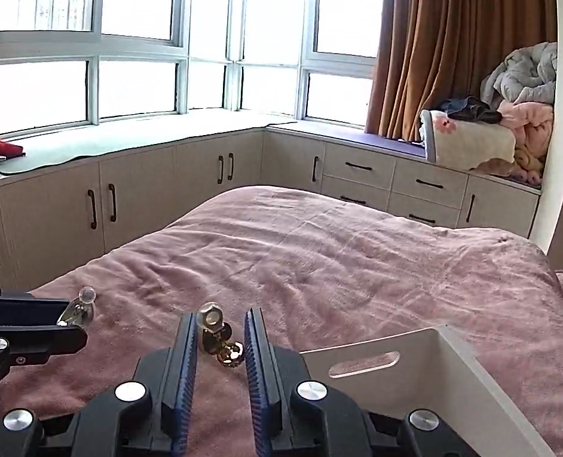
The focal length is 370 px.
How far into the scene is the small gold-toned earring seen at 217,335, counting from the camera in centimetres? About 11.6 cm
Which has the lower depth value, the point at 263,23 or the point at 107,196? The point at 107,196
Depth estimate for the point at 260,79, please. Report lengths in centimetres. About 251.5 cm
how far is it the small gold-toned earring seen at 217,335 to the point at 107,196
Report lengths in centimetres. About 111.7 cm
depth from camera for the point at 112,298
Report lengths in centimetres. About 46.9 cm
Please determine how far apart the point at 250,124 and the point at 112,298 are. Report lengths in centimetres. About 154.6 cm
